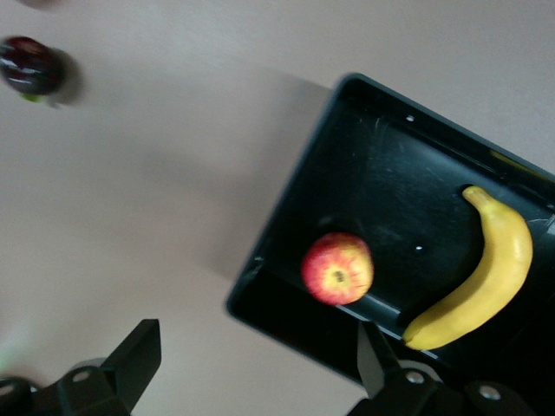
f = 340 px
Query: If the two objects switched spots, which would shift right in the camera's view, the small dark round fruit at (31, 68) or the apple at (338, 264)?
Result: The small dark round fruit.
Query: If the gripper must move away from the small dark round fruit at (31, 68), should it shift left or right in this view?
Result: Right.
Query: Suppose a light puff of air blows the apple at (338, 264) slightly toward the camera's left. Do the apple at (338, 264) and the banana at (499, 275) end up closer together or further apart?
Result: Further apart.
